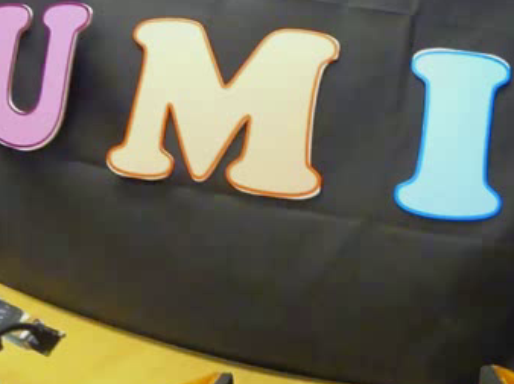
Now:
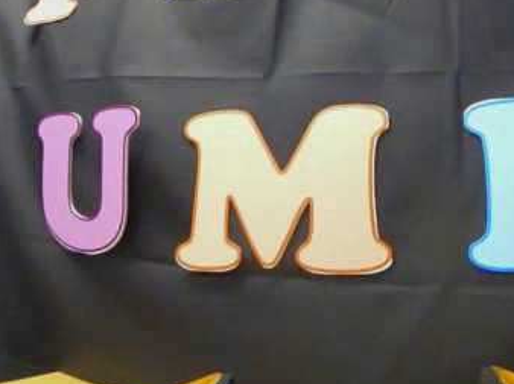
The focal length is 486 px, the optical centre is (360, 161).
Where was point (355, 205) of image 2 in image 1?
[292, 129]
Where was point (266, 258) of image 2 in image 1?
[197, 171]
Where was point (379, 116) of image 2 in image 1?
[330, 45]
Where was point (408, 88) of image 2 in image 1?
[363, 23]
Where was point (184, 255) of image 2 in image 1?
[116, 159]
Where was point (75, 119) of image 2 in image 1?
[26, 11]
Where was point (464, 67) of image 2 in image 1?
[422, 13]
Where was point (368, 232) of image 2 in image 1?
[301, 158]
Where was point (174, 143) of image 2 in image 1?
[121, 45]
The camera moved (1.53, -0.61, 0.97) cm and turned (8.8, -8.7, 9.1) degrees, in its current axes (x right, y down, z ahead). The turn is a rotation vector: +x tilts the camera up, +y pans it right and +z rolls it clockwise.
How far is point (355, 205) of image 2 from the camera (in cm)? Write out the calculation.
Match in image 1: (292, 129)
Lens distortion: too large to triangulate
Estimated depth ≈ 73.0 cm
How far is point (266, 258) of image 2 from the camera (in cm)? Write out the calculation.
Match in image 1: (197, 171)
Lens distortion: too large to triangulate
Estimated depth ≈ 72.9 cm
